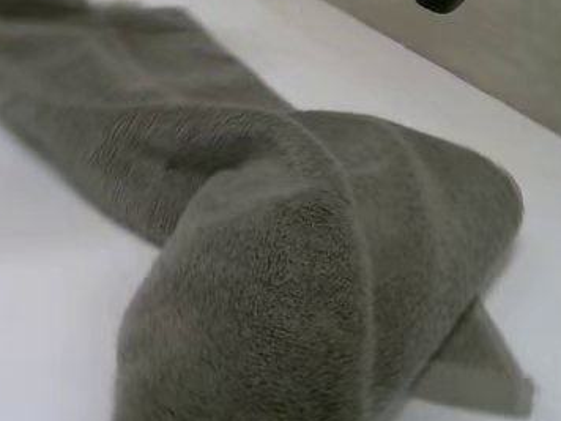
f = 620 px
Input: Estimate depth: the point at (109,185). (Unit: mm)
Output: 348
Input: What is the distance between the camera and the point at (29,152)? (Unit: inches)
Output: 14.7
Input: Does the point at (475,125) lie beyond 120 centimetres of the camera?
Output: no
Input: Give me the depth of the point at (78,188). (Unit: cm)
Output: 35.7
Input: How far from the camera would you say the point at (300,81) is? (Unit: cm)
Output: 60.8
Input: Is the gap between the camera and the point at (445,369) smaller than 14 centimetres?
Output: no
